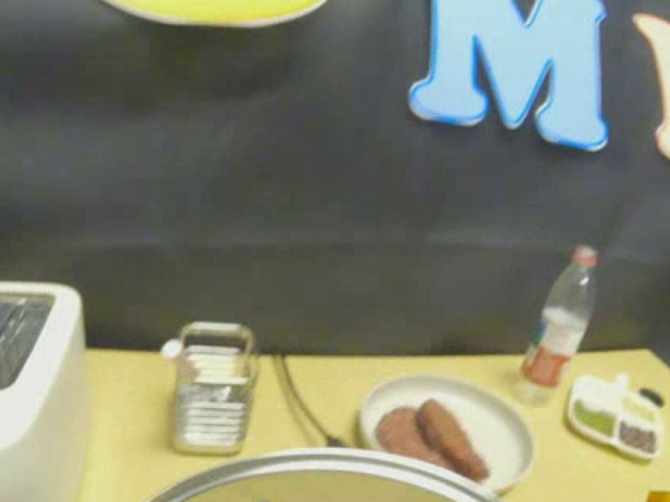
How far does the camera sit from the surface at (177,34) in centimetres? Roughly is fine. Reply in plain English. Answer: In camera coordinates, the surface at (177,34) has a depth of 53 cm.
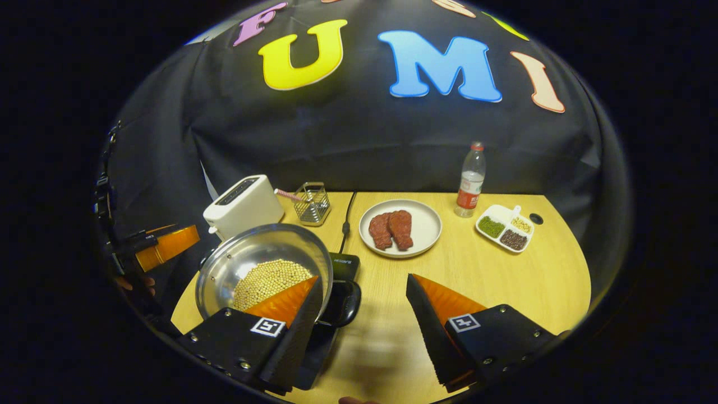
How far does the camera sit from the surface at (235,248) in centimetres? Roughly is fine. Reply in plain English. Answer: In camera coordinates, the surface at (235,248) has a depth of 28 cm.
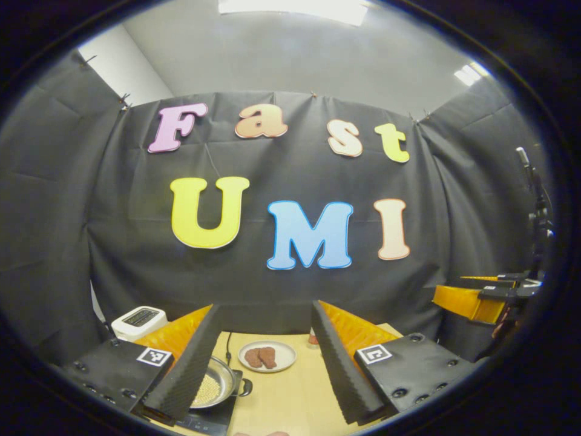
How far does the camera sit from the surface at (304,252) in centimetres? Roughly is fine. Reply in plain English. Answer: In camera coordinates, the surface at (304,252) has a depth of 80 cm.
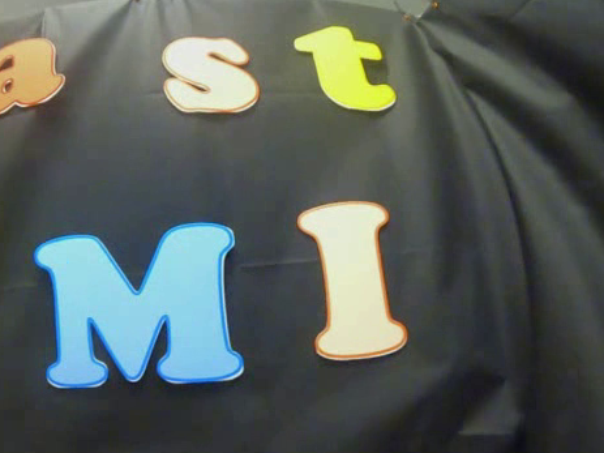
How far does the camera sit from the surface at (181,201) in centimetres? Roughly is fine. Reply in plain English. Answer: In camera coordinates, the surface at (181,201) has a depth of 71 cm.
